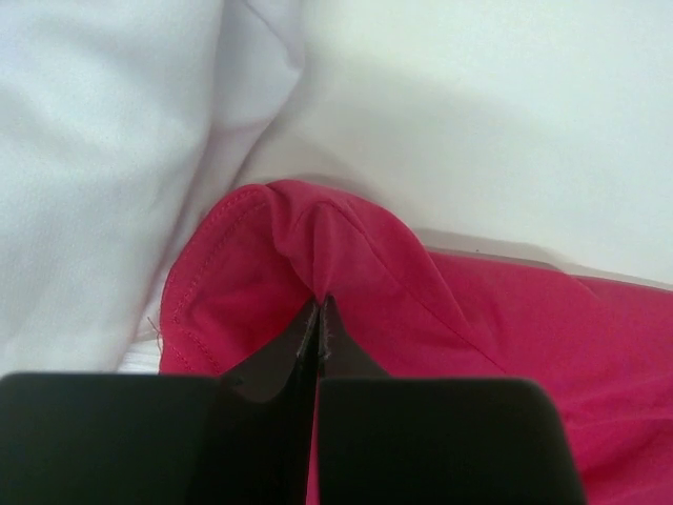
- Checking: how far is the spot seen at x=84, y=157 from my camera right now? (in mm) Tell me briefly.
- Roughly 114 millimetres from the viewpoint.
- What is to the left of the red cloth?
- A white cloth is to the left of the red cloth.
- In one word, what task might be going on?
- Folding
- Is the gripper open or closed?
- The gripper is closed, with its fingertips together.
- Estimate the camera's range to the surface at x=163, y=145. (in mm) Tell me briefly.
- 118 millimetres or so.
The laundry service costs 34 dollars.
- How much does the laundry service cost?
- 34 dollars
